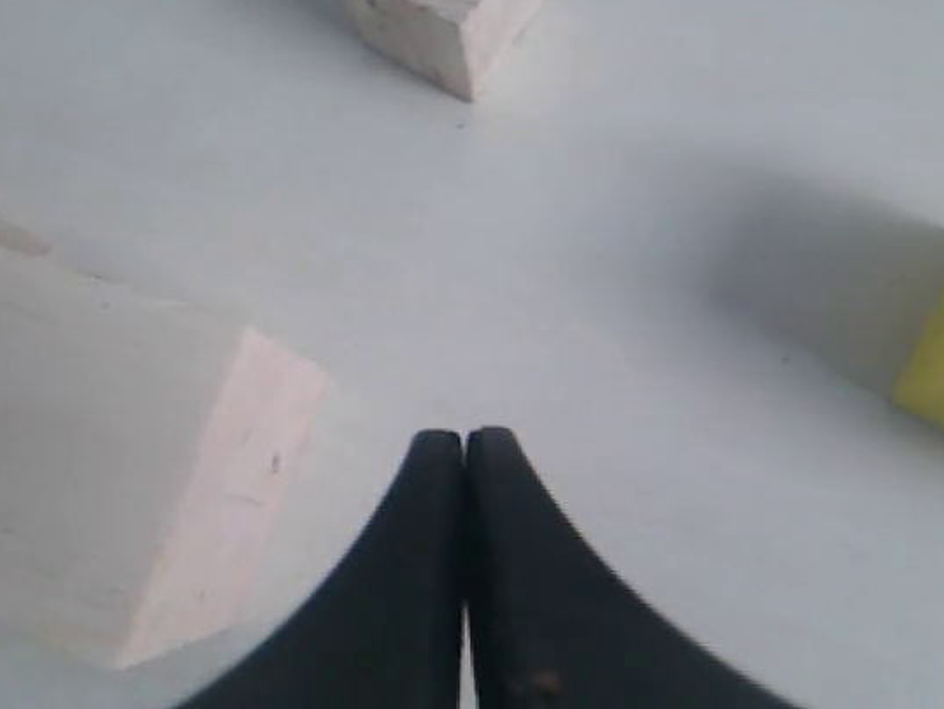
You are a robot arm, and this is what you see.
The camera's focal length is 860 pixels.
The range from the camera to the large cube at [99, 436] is 0.204 meters.
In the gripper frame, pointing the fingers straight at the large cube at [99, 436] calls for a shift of 0.084 meters to the left and 0.038 meters down.
